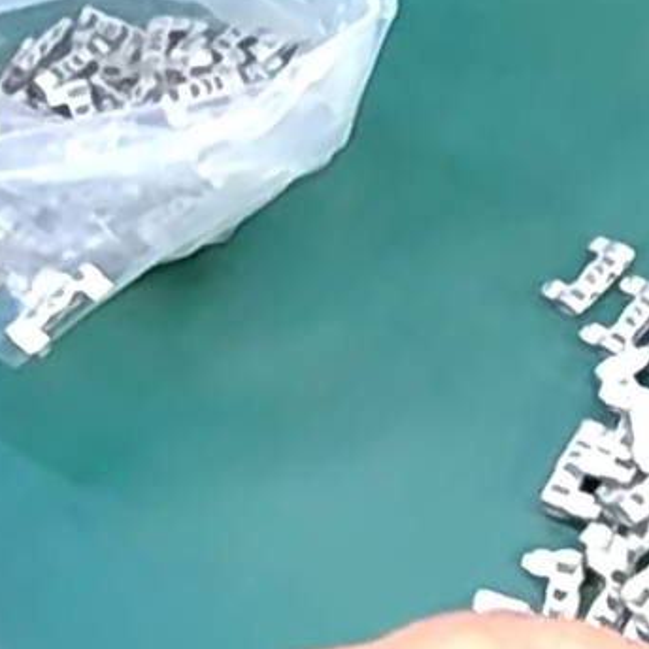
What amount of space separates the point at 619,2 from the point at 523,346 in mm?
158

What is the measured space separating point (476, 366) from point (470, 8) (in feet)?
0.520

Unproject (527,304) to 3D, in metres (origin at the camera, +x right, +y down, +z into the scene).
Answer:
(0.064, -0.006, 0.421)

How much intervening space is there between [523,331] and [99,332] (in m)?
0.133

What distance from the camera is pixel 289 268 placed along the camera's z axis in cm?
43.9

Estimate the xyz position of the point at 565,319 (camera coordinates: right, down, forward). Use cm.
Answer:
(7.5, -0.1, 41.5)

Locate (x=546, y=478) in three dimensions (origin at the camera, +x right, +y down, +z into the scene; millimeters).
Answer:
(63, 43, 384)

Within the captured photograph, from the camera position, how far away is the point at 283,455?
407 mm

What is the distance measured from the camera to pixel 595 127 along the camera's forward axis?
45.9cm

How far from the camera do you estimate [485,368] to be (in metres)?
0.410

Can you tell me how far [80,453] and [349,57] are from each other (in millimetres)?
143

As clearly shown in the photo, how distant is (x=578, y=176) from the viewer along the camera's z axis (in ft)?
1.473

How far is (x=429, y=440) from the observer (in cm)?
40.0

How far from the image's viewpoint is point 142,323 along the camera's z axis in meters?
0.437

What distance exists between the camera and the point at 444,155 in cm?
46.2

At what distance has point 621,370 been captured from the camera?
397 mm
